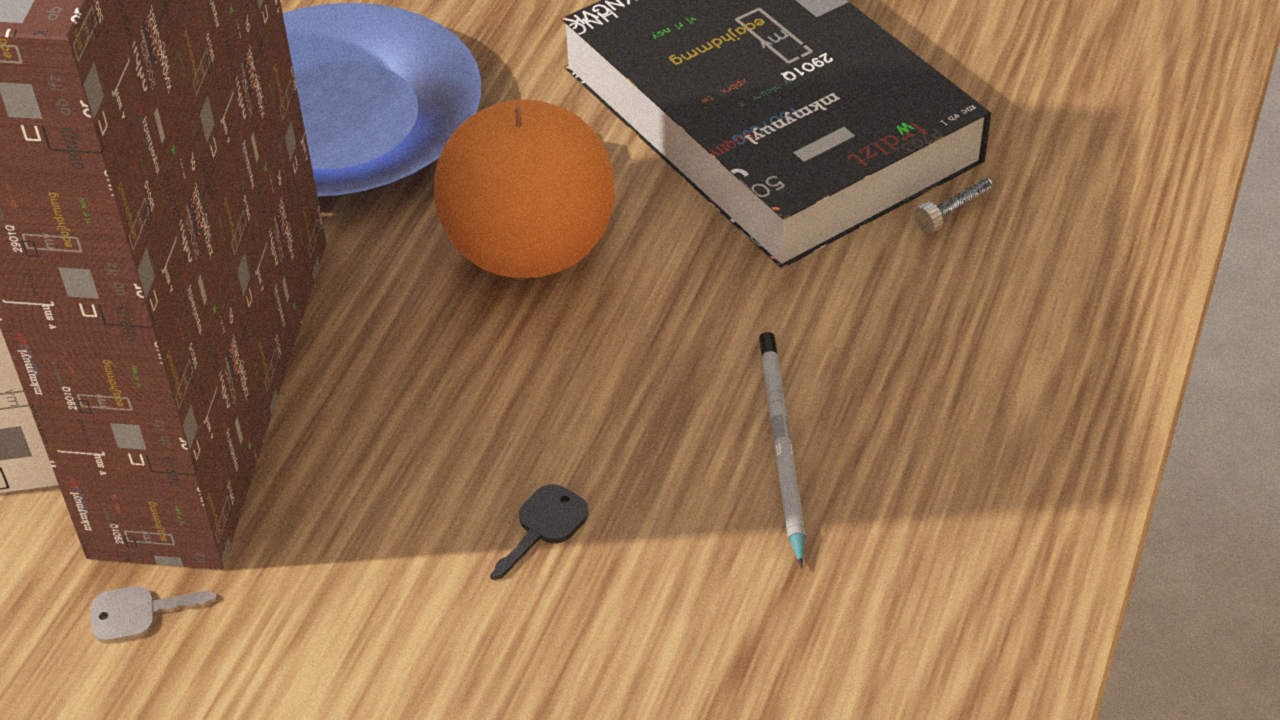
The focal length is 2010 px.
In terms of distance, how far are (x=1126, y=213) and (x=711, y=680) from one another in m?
0.33

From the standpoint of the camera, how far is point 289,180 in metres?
0.88

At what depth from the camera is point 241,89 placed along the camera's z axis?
80.4cm

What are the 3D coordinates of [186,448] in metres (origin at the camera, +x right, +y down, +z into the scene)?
(-0.173, 0.034, 0.768)

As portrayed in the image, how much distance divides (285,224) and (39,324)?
0.17 meters

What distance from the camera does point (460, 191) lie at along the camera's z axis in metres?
0.89

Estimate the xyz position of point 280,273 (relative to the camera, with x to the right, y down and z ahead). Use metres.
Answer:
(-0.157, -0.038, 0.879)

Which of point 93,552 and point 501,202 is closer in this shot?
point 93,552

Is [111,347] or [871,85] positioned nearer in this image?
[111,347]

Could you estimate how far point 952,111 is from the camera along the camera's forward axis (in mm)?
960

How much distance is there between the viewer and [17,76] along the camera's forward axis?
63.7 centimetres

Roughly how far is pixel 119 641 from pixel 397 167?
0.919ft

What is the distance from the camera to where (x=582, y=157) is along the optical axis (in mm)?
893

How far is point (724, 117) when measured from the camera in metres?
0.96

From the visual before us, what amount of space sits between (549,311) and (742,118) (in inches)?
5.33

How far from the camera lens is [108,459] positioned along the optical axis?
779 mm
